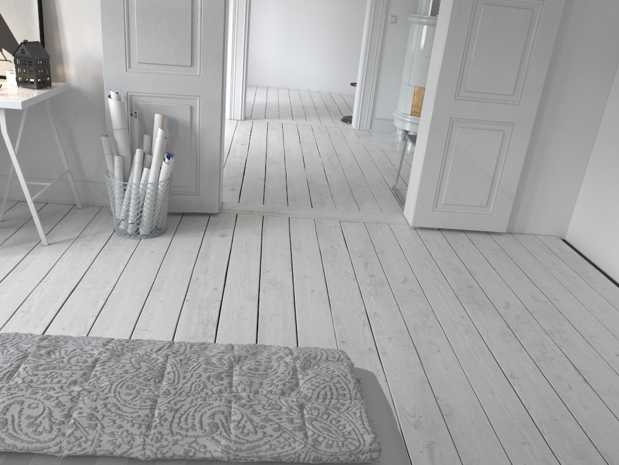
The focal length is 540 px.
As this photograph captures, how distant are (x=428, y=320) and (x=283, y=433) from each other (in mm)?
1688

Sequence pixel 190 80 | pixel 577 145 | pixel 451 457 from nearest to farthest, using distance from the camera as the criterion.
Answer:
pixel 451 457 < pixel 190 80 < pixel 577 145

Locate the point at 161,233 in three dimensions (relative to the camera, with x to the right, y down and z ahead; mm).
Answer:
(-884, 17, 3192)

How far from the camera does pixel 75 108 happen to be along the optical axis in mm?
3265

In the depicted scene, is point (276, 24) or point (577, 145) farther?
point (276, 24)

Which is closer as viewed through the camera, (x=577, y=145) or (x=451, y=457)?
(x=451, y=457)

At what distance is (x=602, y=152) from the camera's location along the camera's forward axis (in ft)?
11.4

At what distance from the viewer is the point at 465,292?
2.88m

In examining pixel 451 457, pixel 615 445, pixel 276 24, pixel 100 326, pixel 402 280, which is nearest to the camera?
pixel 451 457

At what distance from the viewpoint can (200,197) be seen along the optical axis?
3.46 meters

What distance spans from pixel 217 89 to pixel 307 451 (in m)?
2.61

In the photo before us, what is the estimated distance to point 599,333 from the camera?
8.60ft

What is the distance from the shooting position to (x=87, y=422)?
98cm

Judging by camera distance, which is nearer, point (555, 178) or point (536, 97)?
point (536, 97)

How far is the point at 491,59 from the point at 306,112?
4.15 m

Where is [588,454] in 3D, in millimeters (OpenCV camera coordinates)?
(969, 776, 1862)

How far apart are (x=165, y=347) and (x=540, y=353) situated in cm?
183

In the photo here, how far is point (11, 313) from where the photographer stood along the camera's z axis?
2.30 meters

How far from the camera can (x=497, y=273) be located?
3143mm

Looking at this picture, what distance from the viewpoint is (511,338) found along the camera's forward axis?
2.50 m

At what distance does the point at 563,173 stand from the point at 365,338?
211 cm

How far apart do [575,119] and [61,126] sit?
10.7 feet

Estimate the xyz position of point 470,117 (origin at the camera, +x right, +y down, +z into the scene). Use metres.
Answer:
(1.01, -0.71, 3.37)
